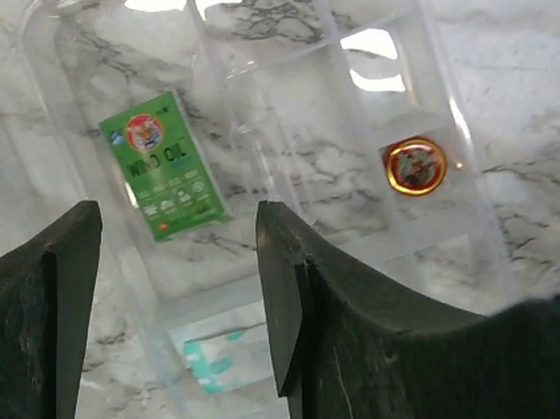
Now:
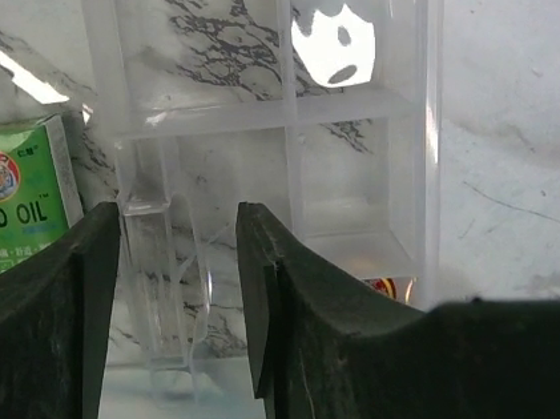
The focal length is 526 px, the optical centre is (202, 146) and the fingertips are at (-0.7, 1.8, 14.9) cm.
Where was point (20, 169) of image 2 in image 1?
[162, 123]
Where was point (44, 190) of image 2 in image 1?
[180, 134]
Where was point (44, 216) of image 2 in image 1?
[183, 152]
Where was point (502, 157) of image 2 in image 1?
[475, 34]
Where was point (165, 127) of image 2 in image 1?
[236, 76]
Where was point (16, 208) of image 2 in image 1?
[164, 151]
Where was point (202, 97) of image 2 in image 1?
[255, 50]
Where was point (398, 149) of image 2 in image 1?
[405, 45]
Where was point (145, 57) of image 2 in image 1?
[210, 33]
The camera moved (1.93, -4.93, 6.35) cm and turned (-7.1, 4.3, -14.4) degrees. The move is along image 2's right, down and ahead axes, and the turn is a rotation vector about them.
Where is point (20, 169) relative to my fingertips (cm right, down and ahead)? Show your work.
Same point in image 1: (162, 123)
Lens distortion: small
Without the rotation = (162, 123) rotated by (7.1, -4.3, 14.4) degrees = (137, 43)
Shift in y = 43 - 169 = -126 px
Pixels from centre = 43 - 146 = -103 px
Depth = (focal length × move down - pixels from centre × move ahead) / shift = (526 × (-4.93) - (-103) × 6.35) / (-126) = (-2593.18 - (-654.05)) / (-126) = -1939.13 / (-126) = 15.4 cm
Right of the camera = (x - centre x) × depth / focal length = (20 - 202) × 15.4 / 526 = -5.3 cm
Down from the camera = (y - centre y) × depth / focal length = (169 - 146) × 15.4 / 526 = 0.7 cm
Offset = (right, down, depth) - fingertips = (-5.3, 0.7, 15.4) - (-0.7, 1.8, 14.9) = (-4.6, -1.1, 0.5) cm
Between the fingers? maybe
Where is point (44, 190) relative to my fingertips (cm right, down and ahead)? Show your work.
Same point in image 1: (180, 134)
Lens distortion: small
Without the rotation = (180, 134) rotated by (7.1, -4.3, 14.4) degrees = (152, 58)
Shift in y = 58 - 190 = -132 px
Pixels from centre = 58 - 146 = -88 px
Depth = (focal length × move down - pixels from centre × move ahead) / shift = (526 × (-4.93) - (-88) × 6.35) / (-132) = (-2593.18 - (-558.8)) / (-132) = -2034.38 / (-132) = 15.4 cm
Right of the camera = (x - centre x) × depth / focal length = (44 - 202) × 15.4 / 526 = -4.6 cm
Down from the camera = (y - centre y) × depth / focal length = (190 - 146) × 15.4 / 526 = 1.3 cm
Offset = (right, down, depth) - fingertips = (-4.6, 1.3, 15.4) - (-0.7, 1.8, 14.9) = (-3.9, -0.5, 0.5) cm
Between the fingers? maybe
